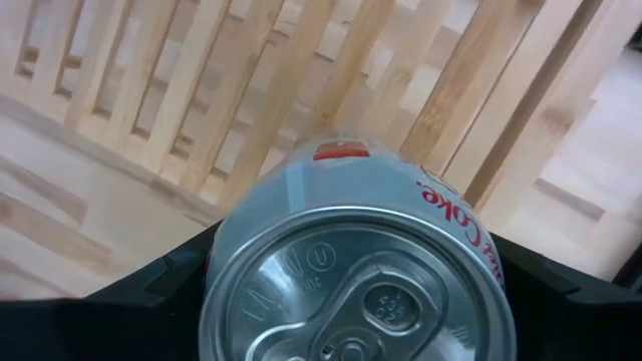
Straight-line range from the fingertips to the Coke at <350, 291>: 2.0 in.
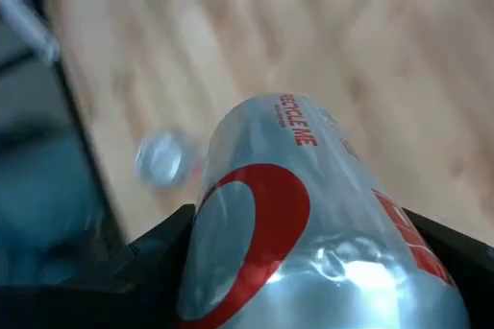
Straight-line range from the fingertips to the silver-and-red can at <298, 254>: 1.9 in.
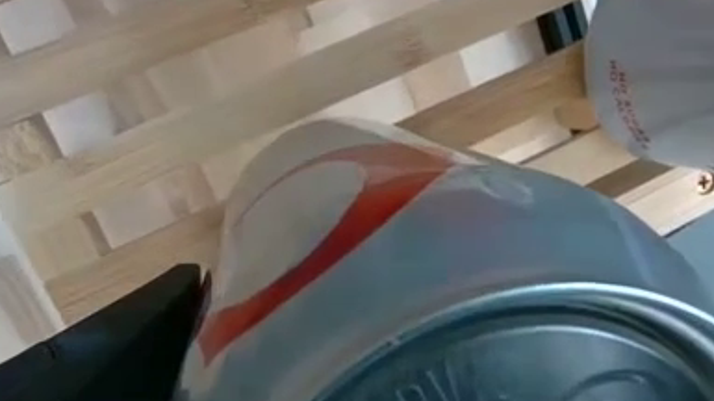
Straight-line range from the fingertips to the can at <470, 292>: 1.9 in.
